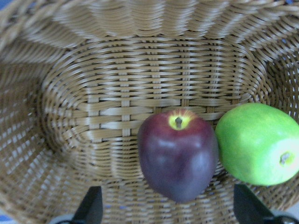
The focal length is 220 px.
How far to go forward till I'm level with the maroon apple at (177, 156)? ~2.5 cm
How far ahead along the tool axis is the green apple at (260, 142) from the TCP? ~3.9 cm
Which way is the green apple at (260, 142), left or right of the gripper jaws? Right
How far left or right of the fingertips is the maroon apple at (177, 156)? Right: 1.0 cm
